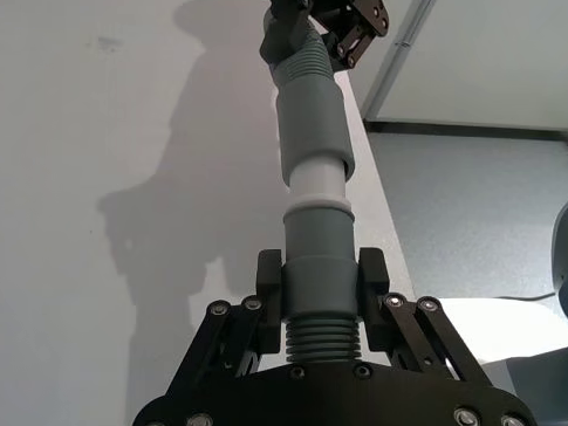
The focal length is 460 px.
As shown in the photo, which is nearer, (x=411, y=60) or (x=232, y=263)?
(x=232, y=263)

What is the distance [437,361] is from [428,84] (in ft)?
5.292

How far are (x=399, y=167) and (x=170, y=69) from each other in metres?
1.418

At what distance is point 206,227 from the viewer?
288 mm

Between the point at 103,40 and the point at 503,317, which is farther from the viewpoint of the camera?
the point at 503,317

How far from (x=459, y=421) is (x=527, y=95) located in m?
1.935

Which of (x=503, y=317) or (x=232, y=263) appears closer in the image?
(x=232, y=263)

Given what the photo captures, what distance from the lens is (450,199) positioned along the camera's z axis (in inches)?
65.57

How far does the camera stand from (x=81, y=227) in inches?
10.08

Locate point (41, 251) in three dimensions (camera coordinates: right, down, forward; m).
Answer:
(-0.123, 0.019, 0.238)

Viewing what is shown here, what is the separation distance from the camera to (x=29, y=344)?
8.17 inches

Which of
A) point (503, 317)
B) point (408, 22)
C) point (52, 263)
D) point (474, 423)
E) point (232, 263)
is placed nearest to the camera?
point (474, 423)

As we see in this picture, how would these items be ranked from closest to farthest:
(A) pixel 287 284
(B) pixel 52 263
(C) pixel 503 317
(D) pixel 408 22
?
1. (A) pixel 287 284
2. (B) pixel 52 263
3. (C) pixel 503 317
4. (D) pixel 408 22

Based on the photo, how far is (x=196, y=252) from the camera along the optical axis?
273 millimetres

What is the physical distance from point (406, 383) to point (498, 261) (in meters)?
1.595

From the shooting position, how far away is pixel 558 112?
1882mm

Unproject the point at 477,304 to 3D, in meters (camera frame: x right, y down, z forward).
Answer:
(0.421, 0.200, 0.983)

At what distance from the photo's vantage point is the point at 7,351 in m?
0.202

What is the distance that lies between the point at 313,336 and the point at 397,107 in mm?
1629

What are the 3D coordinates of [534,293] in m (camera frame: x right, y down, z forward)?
(0.840, 0.269, 1.501)

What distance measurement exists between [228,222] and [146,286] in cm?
7.0

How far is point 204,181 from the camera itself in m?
0.312

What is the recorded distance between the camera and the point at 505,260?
1554mm
